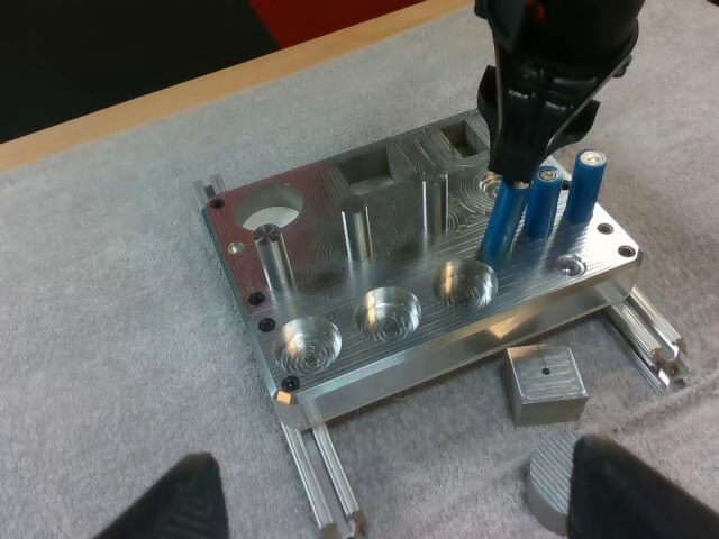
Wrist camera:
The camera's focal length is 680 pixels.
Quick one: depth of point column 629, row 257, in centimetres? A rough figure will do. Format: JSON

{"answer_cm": 43}

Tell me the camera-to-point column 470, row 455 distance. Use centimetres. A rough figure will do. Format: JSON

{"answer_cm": 41}

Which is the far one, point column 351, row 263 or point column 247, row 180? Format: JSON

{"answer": "point column 247, row 180"}

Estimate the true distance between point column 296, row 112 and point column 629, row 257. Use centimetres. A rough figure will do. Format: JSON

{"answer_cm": 35}

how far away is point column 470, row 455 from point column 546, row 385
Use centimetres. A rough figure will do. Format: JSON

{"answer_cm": 6}

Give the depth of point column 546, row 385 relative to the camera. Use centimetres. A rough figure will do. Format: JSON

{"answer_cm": 40}

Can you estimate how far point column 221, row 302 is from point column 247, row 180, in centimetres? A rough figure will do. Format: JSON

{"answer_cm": 13}

